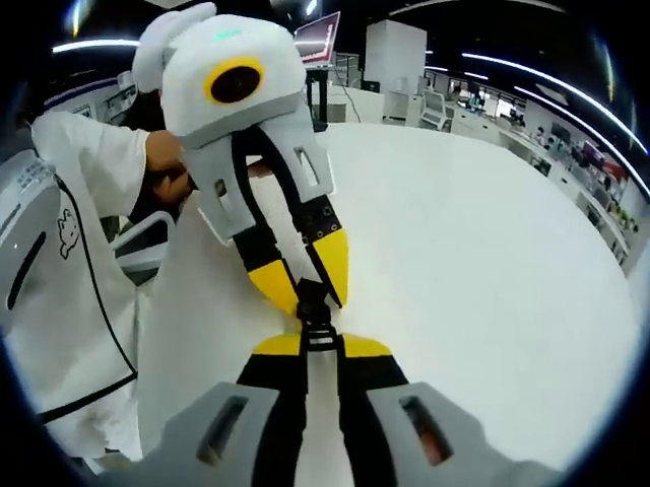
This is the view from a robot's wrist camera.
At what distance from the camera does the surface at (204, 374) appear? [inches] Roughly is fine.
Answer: 4 inches.
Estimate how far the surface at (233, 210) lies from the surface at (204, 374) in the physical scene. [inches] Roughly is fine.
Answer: 4 inches.
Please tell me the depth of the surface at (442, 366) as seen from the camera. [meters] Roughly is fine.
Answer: 0.11 meters.
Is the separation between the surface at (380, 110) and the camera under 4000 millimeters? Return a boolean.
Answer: True
